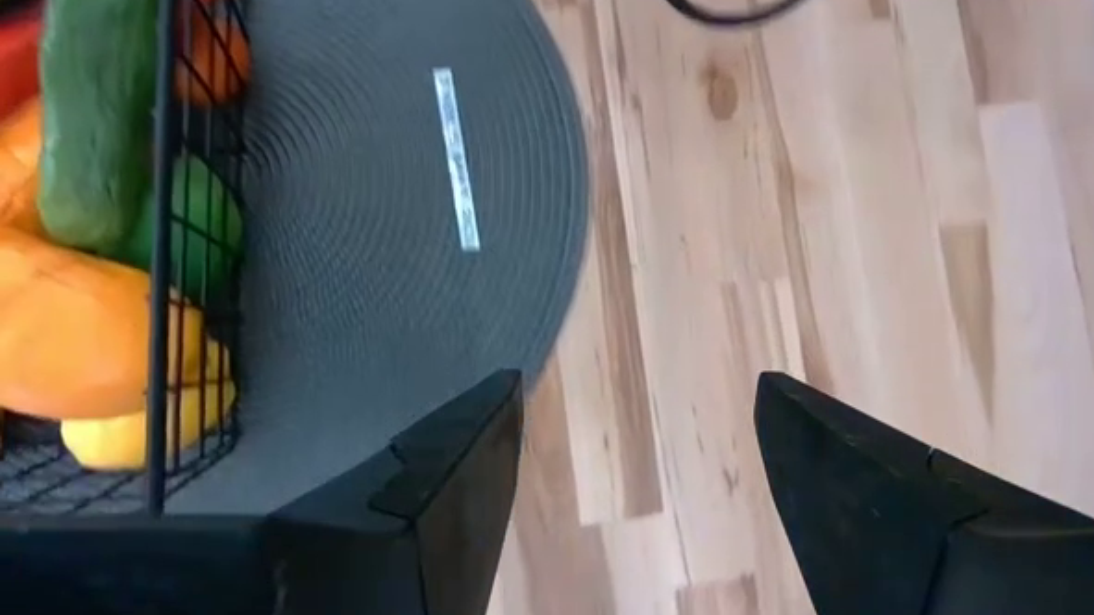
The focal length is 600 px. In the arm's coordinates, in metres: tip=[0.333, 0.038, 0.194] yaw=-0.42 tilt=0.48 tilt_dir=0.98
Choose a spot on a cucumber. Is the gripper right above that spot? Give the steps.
Cucumber: at (97, 67)
Going straight down, the gripper lands at: (583, 384)
Gap right in the image ≈ -0.182 m
Gap up in the image ≈ 0.116 m
Image right, in the arm's axes = (cos(yaw), sin(yaw)) = (cos(-0.42), sin(-0.42)) = (0.913, -0.408)
Image up, in the arm's axes = (-sin(yaw), cos(yaw)) = (0.408, 0.913)
Move = gap right × image right + gap up × image up = -0.182 × (0.913, -0.408) + 0.116 × (0.408, 0.913) = (-0.119, 0.180) m
Target = tip + move = (0.333, 0.038) + (-0.119, 0.180) = (0.214, 0.218) m
Distance to move = √((-0.119)² + 0.180²) = 0.216 m
Lined up (within 0.02 m)? 0.216 ≥ 0.02, so no
